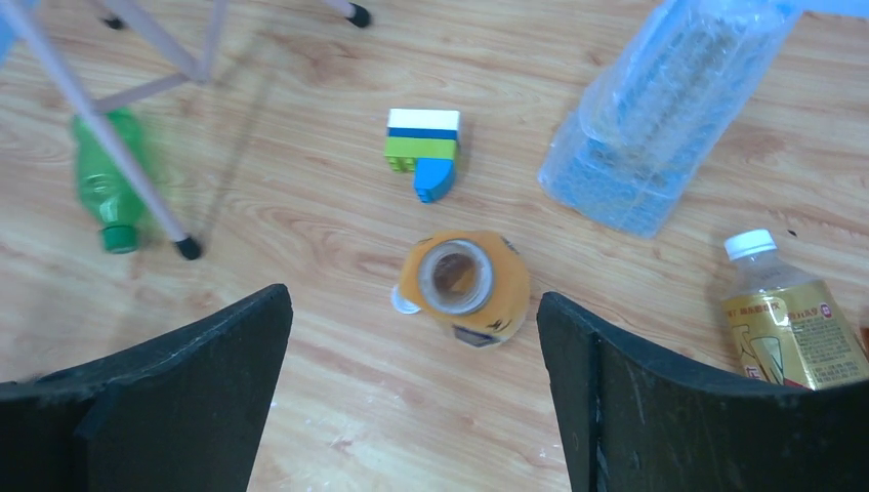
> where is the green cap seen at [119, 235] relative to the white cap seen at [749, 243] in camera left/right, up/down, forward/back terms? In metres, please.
left: 0.533; up: 0.008; forward: 0.095
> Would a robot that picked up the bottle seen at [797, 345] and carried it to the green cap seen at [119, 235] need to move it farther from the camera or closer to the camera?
farther
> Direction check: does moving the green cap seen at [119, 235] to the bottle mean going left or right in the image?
right
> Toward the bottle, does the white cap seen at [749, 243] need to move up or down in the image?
down
